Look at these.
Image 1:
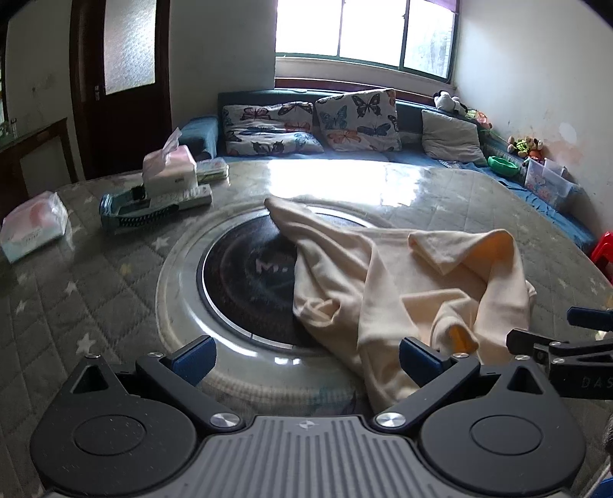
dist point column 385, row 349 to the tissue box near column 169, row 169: 400 mm
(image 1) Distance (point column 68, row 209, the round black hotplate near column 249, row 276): 432 mm
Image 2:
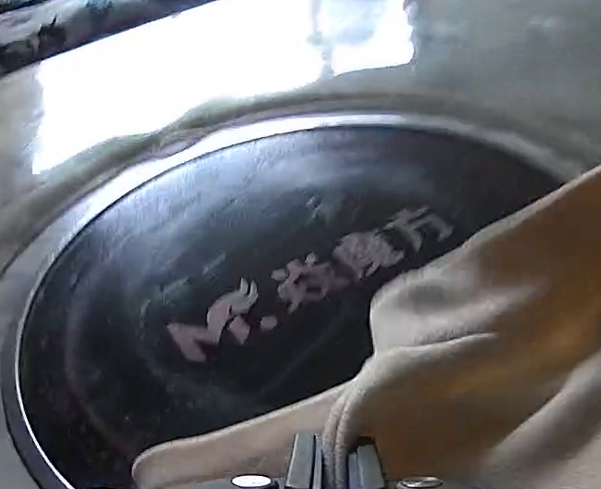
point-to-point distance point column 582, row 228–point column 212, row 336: 128 mm
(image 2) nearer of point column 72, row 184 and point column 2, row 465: point column 2, row 465
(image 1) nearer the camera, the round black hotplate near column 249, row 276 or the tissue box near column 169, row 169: the round black hotplate
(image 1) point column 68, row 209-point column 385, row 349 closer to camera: point column 385, row 349
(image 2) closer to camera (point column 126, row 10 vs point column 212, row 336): point column 212, row 336
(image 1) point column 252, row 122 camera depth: 1680 mm
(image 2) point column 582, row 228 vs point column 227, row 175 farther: point column 227, row 175
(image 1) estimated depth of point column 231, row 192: 445 mm
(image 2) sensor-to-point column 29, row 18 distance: 1526 mm
